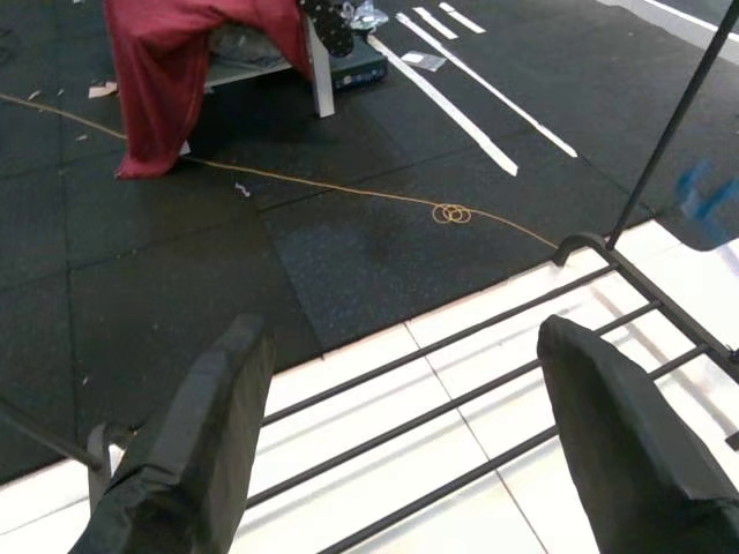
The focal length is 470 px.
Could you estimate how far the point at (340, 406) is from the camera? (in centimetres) 85.6 centimetres
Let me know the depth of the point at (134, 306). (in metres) 0.962 metres
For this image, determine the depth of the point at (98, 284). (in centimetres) 99.5 centimetres
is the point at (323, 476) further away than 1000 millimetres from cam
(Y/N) N
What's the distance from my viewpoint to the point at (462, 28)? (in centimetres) 175.0 centimetres
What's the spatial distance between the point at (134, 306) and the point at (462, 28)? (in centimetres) 150.6 centimetres
